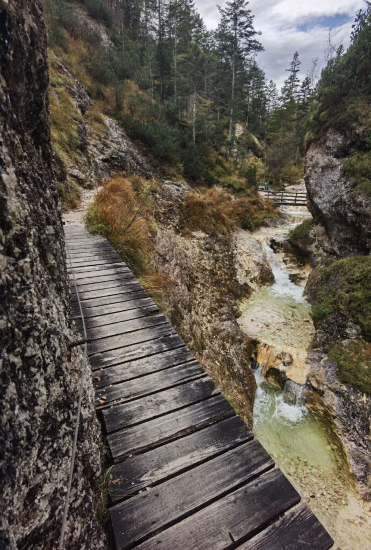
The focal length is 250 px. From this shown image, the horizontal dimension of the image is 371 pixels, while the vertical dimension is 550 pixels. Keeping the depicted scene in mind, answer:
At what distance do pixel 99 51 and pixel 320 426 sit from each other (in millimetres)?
22505

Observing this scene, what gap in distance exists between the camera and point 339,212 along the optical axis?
10273 millimetres

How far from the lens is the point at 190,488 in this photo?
1.69m

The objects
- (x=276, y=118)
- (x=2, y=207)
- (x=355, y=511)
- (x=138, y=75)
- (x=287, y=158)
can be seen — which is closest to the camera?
(x=2, y=207)

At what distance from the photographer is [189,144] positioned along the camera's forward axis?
15.2 meters

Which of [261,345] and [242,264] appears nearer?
[261,345]

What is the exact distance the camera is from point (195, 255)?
8.61 metres

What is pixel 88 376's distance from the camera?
2.05 metres

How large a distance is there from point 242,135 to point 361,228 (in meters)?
28.1

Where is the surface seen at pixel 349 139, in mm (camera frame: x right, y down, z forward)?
(6701, -5507, 10227)

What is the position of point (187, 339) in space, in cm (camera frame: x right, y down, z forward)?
(4, 141, 549)

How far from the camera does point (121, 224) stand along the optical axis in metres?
6.07

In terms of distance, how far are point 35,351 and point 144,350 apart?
171cm

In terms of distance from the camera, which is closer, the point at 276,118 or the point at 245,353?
the point at 245,353

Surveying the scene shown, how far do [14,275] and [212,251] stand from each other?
8.57 metres

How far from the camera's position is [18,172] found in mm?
1284

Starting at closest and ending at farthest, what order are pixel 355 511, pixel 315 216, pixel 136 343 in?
pixel 136 343 → pixel 355 511 → pixel 315 216

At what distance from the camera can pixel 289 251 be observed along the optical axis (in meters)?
12.4

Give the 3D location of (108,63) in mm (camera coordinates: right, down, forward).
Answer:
(-5000, -13758, 16328)

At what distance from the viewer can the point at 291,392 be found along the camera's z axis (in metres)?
6.73

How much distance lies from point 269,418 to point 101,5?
32551mm

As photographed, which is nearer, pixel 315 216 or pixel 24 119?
pixel 24 119

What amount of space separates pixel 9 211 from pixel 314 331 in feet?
27.8
